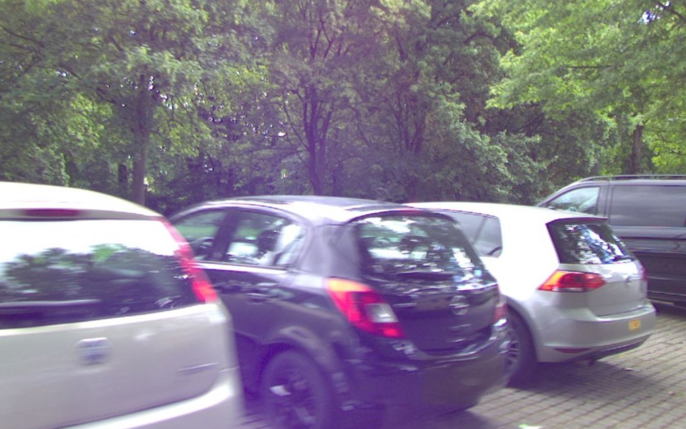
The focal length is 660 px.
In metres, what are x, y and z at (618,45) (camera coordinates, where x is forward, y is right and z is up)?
(12.39, 4.80, 2.88)

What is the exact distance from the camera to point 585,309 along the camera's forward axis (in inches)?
213

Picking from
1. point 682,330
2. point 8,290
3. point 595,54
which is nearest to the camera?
point 8,290

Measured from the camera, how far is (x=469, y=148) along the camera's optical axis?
79.6 ft

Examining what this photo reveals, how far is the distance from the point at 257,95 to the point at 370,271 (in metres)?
22.4

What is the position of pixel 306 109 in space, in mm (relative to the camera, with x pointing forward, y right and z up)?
(23878, -1388, 3671)

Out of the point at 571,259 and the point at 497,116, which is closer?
the point at 571,259

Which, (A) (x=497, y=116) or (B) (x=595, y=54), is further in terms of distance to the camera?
(A) (x=497, y=116)

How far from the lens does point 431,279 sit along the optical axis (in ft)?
12.8

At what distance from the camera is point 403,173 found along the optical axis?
22471mm

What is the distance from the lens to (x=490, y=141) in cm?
2425

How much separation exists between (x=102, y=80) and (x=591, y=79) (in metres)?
14.7

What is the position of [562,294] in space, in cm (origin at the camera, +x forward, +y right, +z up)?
(547, 170, -61)

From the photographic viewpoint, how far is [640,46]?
12.9m

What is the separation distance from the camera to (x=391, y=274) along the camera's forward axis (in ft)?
12.3

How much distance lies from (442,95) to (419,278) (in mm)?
19193

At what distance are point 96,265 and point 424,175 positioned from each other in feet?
65.8

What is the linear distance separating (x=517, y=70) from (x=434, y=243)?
10.8 metres

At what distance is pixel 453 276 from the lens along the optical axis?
4.08 metres

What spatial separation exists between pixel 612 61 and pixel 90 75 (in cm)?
1287

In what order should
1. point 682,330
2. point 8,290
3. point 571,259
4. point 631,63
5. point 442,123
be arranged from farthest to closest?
point 442,123 → point 631,63 → point 682,330 → point 571,259 → point 8,290

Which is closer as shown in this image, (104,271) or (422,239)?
(104,271)

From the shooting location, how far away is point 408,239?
455 cm
